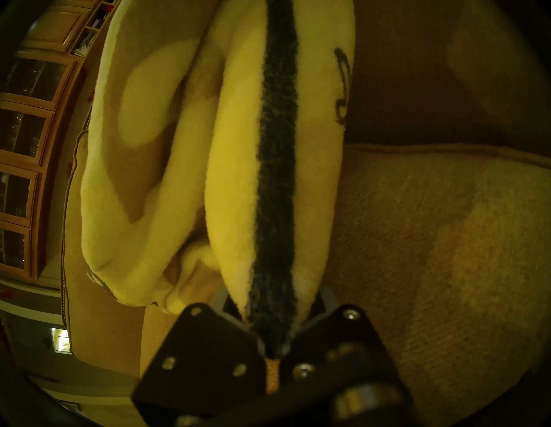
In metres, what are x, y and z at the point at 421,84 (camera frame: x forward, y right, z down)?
(0.100, 0.081, -0.072)

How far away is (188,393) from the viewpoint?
0.152 ft

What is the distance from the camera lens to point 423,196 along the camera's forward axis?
0.294 ft

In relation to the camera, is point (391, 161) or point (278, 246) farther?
point (391, 161)

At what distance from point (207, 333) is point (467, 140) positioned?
5.94 inches

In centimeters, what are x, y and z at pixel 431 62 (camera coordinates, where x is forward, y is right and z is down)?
(9.0, 8.4, -8.2)

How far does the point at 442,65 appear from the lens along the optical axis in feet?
0.28

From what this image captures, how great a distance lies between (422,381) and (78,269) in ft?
1.98

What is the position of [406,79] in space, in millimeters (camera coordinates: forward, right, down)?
(105, 75, -77)

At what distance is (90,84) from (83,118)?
298 mm

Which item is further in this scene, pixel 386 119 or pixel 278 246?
pixel 386 119

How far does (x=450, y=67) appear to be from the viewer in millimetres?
84

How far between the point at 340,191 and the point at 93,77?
2301 mm

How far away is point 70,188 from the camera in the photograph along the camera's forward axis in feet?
1.28

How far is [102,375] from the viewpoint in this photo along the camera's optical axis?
2068 millimetres

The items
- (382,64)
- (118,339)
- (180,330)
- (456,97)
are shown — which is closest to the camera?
(180,330)

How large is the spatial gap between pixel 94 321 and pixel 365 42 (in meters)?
0.67

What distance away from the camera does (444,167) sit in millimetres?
92

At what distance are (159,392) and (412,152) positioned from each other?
0.15 metres

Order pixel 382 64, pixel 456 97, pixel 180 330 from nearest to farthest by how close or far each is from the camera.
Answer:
pixel 180 330, pixel 456 97, pixel 382 64

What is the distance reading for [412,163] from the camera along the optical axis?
0.346ft

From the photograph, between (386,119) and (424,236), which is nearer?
(424,236)

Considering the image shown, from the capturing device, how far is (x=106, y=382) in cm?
200.3
